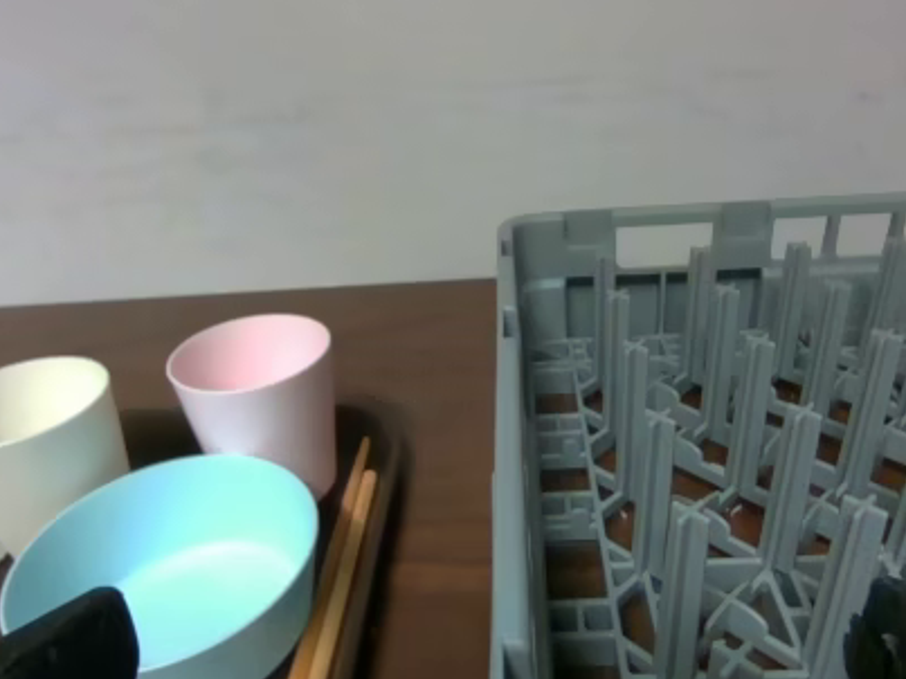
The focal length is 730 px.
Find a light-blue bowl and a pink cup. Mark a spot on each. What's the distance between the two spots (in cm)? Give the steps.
Light-blue bowl: at (189, 533), depth: about 33.5 cm
Pink cup: at (250, 408), depth: about 32.2 cm
Difference across the image: about 6.7 cm
Depth difference = 33.5 - 32.2 = 1.3 cm
Straight-line distance = sqrt(difference across the image^2 + depth difference^2) = sqrt(6.7^2 + 1.3^2) = 6.8 cm
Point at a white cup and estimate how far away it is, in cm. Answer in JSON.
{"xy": [34, 399], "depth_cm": 34.8}
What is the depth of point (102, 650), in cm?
8.8
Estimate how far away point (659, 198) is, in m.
0.59
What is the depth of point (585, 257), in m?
0.47
